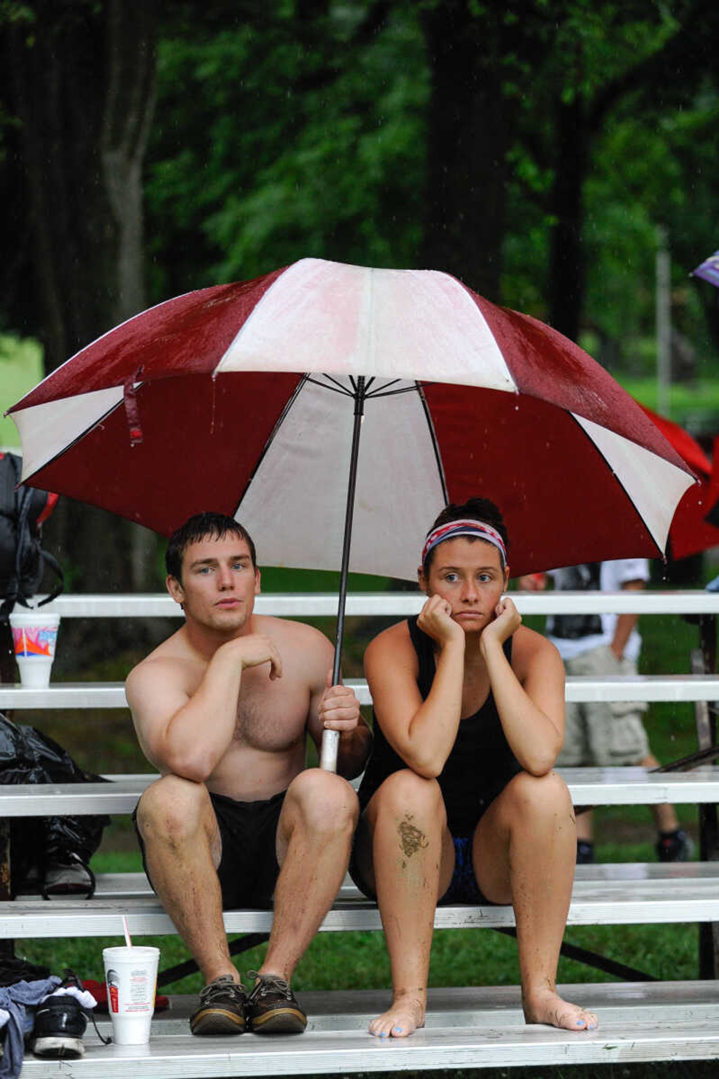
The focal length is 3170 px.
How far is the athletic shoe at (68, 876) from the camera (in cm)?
958.6
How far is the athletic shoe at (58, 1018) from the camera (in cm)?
777.3
